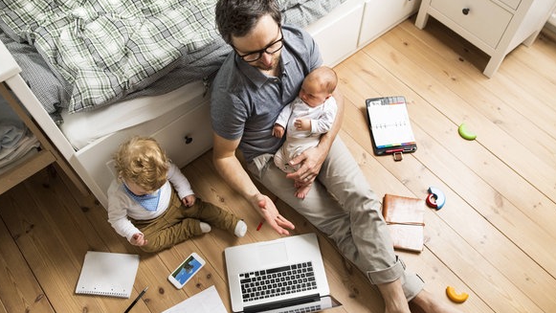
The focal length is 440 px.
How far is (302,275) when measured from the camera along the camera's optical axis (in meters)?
1.50

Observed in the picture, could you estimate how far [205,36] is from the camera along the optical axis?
4.65 ft

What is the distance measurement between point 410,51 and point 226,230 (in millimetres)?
1241

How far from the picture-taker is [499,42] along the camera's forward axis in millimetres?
1895

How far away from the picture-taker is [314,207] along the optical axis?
153 cm

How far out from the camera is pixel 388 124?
184 centimetres

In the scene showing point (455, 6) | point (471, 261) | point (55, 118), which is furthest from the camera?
point (455, 6)

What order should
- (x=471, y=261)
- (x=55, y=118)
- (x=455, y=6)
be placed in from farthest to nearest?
1. (x=455, y=6)
2. (x=471, y=261)
3. (x=55, y=118)

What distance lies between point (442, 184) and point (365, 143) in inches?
13.7

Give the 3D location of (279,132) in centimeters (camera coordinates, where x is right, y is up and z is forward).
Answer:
(1, 8, 145)

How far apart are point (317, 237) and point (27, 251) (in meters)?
1.07

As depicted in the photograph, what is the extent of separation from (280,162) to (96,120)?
603 millimetres

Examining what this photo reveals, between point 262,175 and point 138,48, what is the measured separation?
0.58 metres

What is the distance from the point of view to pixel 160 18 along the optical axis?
1.47m

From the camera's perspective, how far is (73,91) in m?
1.26

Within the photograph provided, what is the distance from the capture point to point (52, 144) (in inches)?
56.4

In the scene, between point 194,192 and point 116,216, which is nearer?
point 116,216

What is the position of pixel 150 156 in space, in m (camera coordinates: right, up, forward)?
(-0.37, 0.00, 1.29)

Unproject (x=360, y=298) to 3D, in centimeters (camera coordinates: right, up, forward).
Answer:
(28, -49, 149)

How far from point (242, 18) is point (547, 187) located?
4.53 feet

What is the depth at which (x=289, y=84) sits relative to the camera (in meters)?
1.40

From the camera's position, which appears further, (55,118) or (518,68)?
(518,68)
